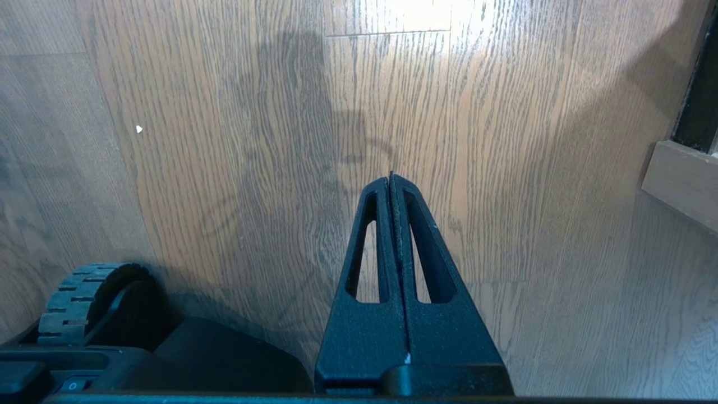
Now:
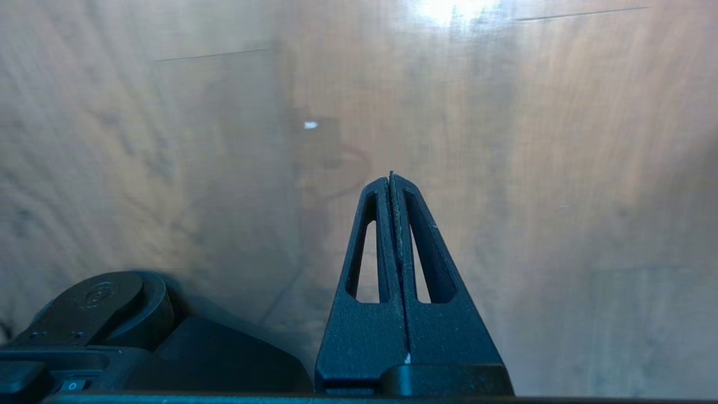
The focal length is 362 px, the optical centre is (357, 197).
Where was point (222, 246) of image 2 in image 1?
[69, 241]
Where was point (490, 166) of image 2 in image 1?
[320, 176]
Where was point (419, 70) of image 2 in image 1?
[236, 79]
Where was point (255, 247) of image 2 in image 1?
[101, 244]
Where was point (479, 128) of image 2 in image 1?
[304, 138]
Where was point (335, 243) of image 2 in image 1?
[179, 244]
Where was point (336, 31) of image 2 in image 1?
[149, 38]
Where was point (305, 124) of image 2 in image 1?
[132, 127]
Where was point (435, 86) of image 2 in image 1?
[253, 95]
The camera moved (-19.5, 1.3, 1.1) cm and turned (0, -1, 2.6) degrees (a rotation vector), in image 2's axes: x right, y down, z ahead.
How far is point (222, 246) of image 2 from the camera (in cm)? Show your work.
Match in image 1: (69, 241)
Lens distortion: small
Corrected for the turn = (69, 241) rotated by (0, 1, -2.6) degrees = (81, 253)
Parallax in x = 81 − 222 = -141 px
Pixels from centre = 81 − 357 = -276 px
Depth = (focal length × move right − pixels from centre × move ahead) / parallax = (362 × (-19.5) − (-276) × 1.1) / (-141) = (-7059 − (-303.6)) / (-141) = -6755.4 / (-141) = 47.9 cm
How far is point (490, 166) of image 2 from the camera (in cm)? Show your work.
Match in image 1: (320, 176)
Lens distortion: small
Corrected for the turn = (320, 176) rotated by (0, 1, -2.6) degrees = (325, 178)
Parallax in x = 325 − 490 = -165 px
Pixels from centre = 325 − 357 = -32 px
Depth = (focal length × move right − pixels from centre × move ahead) / parallax = (362 × (-19.5) − (-32) × 1.1) / (-165) = (-7059 − (-35.2)) / (-165) = -7023.8 / (-165) = 42.6 cm
